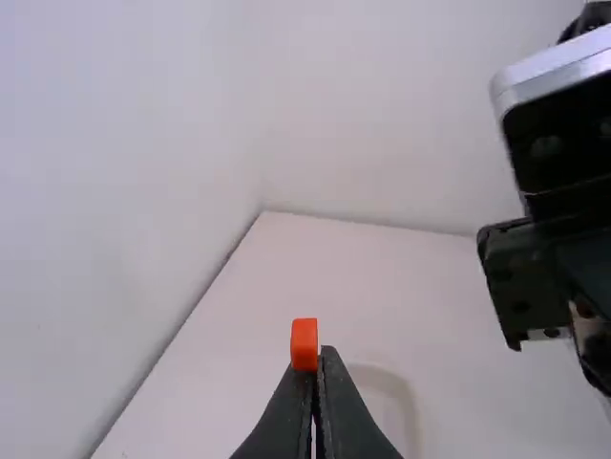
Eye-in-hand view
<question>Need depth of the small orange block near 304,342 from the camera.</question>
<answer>Estimated at 3.0 in.</answer>
